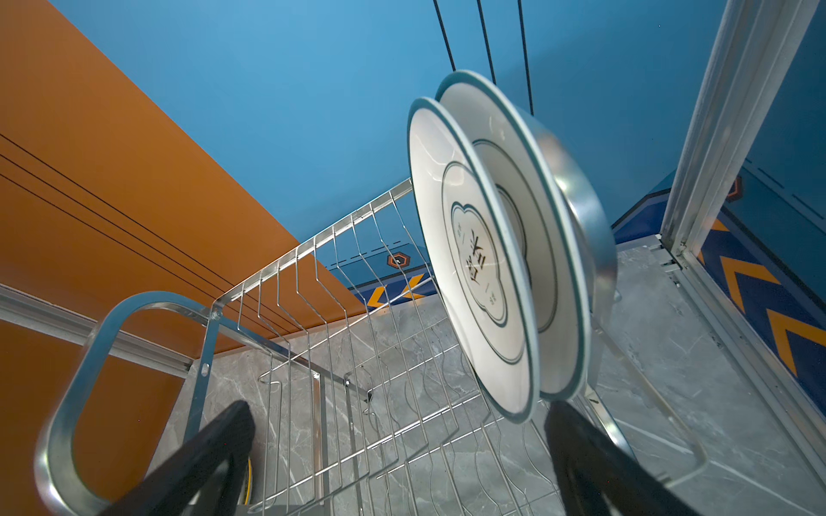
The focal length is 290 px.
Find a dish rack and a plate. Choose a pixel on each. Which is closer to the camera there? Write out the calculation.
Dish rack: at (408, 461), depth ≈ 43.8 cm
Plate: at (477, 264), depth ≈ 16.8 cm
Comparison: 16.8 < 43.8
Closer: plate
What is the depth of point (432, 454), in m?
0.448
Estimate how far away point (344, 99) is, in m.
0.332
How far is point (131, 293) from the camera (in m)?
0.605
